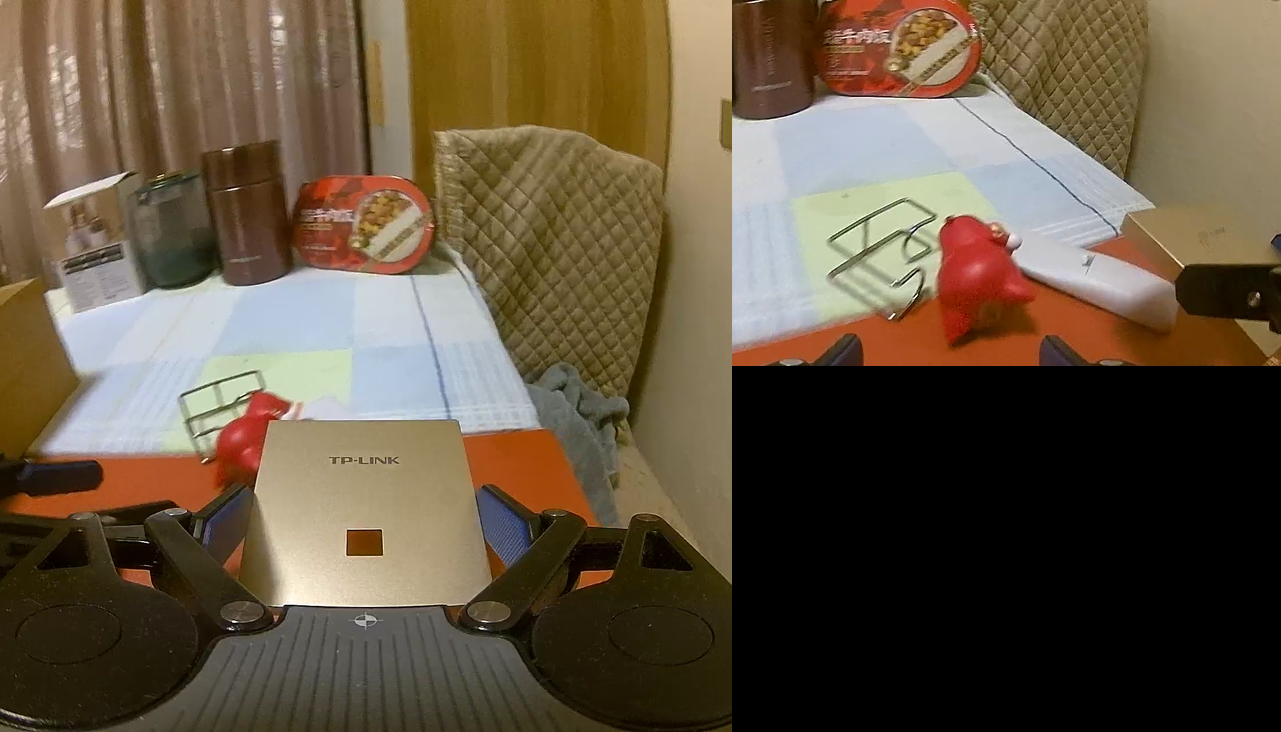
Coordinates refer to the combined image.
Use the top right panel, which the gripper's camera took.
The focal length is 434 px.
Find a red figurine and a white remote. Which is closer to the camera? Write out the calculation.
Red figurine: at (976, 275), depth ~ 21.7 cm
White remote: at (1104, 281), depth ~ 25.1 cm
Compare the depths: 21.7 < 25.1
Answer: red figurine
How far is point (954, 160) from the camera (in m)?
0.392
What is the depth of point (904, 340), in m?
0.226
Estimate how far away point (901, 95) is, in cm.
50.9
